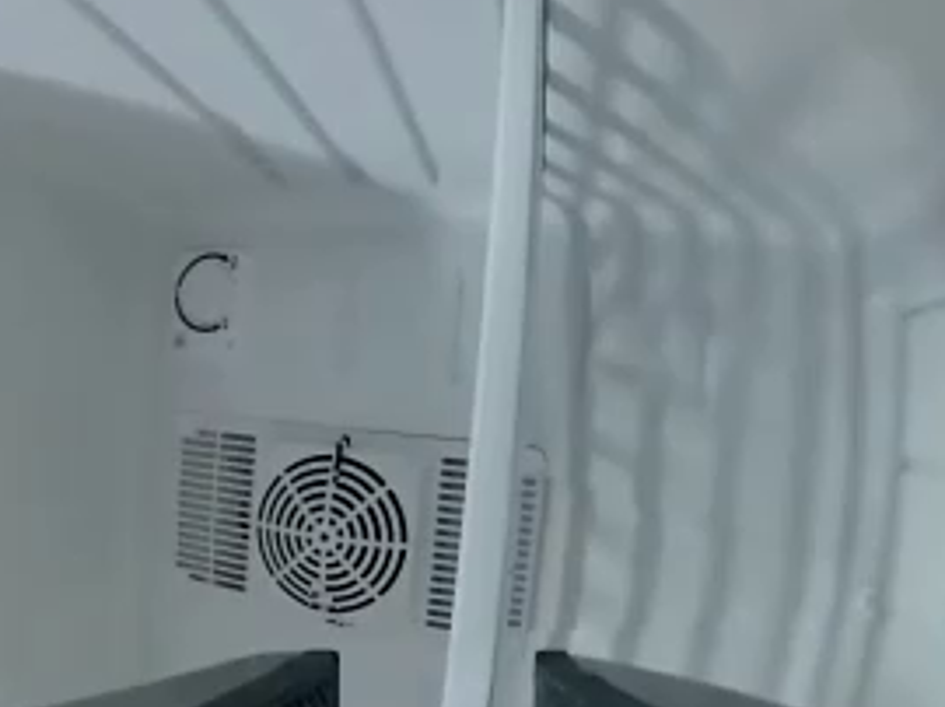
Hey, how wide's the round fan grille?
0.078 m
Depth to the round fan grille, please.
0.250 m
